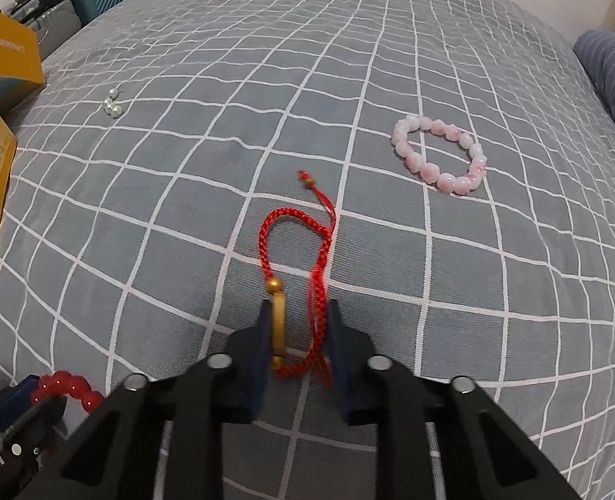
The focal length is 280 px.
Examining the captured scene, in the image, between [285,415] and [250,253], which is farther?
[250,253]

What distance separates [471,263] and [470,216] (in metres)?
0.03

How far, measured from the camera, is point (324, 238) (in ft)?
0.45

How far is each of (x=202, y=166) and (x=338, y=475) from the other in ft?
0.60

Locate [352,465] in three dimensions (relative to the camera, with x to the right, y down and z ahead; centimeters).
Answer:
(2.1, 9.7, 9.6)

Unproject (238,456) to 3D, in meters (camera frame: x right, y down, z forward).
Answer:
(-0.030, 0.092, 0.097)

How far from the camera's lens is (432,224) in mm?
142

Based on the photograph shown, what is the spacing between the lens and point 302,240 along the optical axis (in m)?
0.14

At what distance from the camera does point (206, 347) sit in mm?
115

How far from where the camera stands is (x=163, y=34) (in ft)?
0.94

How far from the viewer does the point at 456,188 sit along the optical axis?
0.499 ft

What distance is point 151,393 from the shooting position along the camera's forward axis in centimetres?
6.3

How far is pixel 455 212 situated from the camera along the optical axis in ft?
0.48

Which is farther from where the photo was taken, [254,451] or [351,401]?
[254,451]

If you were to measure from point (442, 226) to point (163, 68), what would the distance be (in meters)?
0.30

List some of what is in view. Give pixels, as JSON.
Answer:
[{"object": "red cord bracelet", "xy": [295, 254]}]

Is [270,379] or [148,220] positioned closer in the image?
[270,379]

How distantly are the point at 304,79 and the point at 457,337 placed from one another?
8.68 inches
